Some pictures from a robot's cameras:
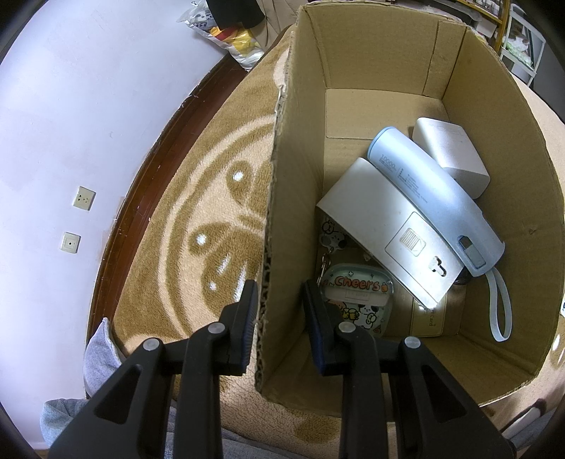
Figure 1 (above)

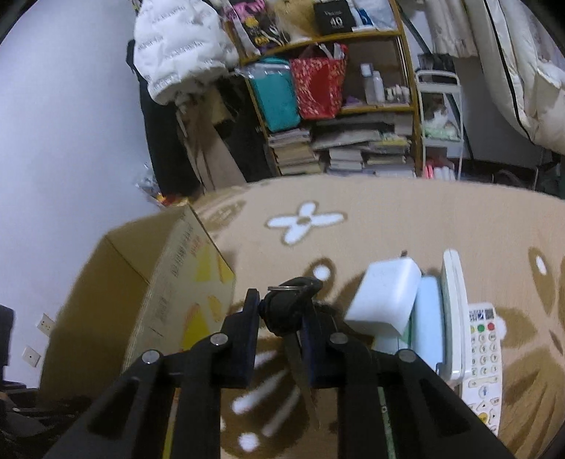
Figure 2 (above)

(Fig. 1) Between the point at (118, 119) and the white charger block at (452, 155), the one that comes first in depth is the white charger block at (452, 155).
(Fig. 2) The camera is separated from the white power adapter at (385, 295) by 6.0 in.
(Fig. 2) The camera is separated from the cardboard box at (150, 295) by 4.6 in.
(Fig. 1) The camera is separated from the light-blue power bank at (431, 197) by 4.0 in.
